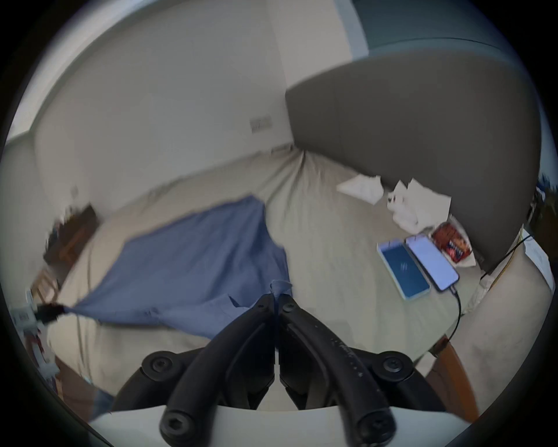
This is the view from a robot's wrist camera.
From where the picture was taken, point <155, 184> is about 46.7 inches away.
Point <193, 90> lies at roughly 35.4 inches from the camera.
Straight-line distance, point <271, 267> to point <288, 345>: 12.0 inches.
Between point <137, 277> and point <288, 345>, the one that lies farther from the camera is point <137, 277>.
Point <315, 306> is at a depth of 10.9 inches.
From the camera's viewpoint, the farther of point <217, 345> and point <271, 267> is point <271, 267>.
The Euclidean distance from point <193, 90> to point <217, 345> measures 60.0 inches.
